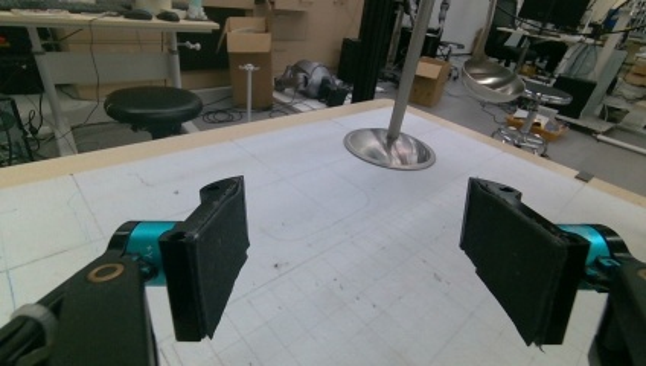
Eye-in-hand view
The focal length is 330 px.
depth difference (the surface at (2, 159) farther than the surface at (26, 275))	1.09 meters
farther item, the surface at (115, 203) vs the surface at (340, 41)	the surface at (340, 41)
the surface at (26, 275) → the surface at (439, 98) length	3.25 meters
